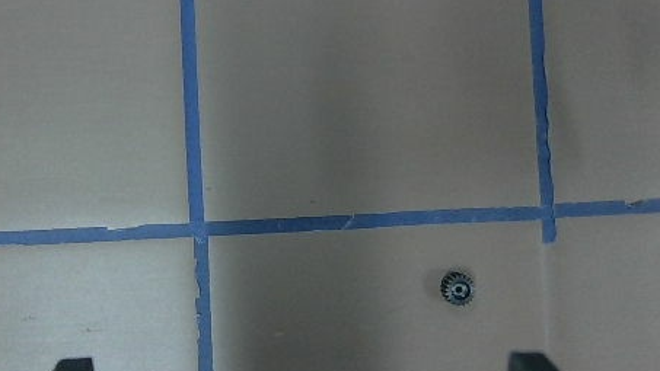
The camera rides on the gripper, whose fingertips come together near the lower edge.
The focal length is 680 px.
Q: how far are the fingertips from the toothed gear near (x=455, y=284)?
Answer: Approximately 33.5 centimetres
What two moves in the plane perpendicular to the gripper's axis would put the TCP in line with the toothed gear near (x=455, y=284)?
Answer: 13.0 centimetres right and 8.4 centimetres down
